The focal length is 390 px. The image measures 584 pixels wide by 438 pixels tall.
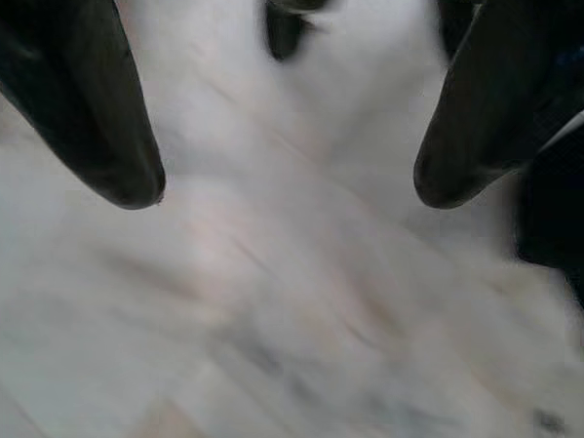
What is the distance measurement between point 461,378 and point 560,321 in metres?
0.22

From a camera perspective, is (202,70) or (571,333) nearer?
(202,70)

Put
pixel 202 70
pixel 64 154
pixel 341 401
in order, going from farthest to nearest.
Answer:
pixel 341 401, pixel 202 70, pixel 64 154

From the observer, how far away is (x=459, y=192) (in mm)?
99

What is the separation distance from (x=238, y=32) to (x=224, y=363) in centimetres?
53.1

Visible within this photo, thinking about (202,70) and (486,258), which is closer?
(202,70)

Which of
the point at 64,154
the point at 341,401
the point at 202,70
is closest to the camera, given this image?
the point at 64,154

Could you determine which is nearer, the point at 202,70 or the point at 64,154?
the point at 64,154

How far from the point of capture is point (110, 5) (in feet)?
0.25

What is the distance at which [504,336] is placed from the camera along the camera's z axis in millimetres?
742

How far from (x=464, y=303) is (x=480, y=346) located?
9.2cm

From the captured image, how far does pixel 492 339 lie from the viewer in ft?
2.43

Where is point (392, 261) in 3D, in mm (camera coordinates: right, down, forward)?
(179, 77, 701)

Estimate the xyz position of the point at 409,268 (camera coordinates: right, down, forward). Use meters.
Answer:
(0.213, 0.090, 0.708)

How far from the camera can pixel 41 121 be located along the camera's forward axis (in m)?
0.07

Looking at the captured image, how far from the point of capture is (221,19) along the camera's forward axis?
0.57m

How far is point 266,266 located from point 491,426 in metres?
0.56

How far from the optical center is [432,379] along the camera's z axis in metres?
0.73

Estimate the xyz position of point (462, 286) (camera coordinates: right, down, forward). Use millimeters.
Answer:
(316, 125, 726)

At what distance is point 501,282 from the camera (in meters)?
0.73

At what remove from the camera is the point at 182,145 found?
1.971 ft

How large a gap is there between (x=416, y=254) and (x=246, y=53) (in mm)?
444

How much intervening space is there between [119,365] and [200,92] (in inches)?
19.49
